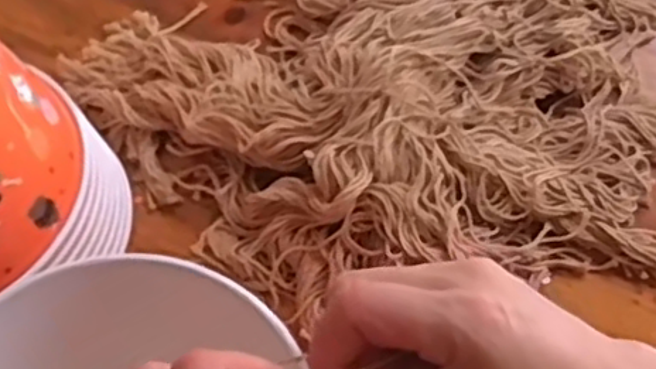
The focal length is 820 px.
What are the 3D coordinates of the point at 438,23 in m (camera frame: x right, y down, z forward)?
(0.067, -0.094, 0.489)

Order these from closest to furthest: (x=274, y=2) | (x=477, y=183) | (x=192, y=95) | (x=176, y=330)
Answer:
(x=176, y=330) → (x=477, y=183) → (x=192, y=95) → (x=274, y=2)

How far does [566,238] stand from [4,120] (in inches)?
11.47

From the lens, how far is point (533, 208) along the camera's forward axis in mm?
447

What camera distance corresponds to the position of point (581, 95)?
19.50 inches

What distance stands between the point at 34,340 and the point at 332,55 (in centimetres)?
22.7

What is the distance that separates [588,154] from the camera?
1.522ft

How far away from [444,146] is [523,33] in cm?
9.5

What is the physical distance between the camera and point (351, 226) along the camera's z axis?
0.450m

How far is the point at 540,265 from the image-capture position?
1.467 feet

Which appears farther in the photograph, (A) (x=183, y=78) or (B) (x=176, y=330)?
(A) (x=183, y=78)

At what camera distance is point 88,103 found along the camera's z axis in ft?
1.767

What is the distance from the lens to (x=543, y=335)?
27.8cm

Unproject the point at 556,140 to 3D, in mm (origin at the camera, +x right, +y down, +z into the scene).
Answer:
(134, -26, 472)

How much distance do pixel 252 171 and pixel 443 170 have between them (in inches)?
4.68

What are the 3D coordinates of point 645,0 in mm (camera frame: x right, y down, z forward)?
(203, -118, 515)

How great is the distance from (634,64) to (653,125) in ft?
0.162

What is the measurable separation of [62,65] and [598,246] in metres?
0.355

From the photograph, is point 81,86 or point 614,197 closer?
point 614,197

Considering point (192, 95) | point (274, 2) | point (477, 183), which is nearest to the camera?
point (477, 183)

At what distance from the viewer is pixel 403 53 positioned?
46.5 cm

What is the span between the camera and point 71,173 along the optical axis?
451mm

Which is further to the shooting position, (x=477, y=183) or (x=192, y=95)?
(x=192, y=95)
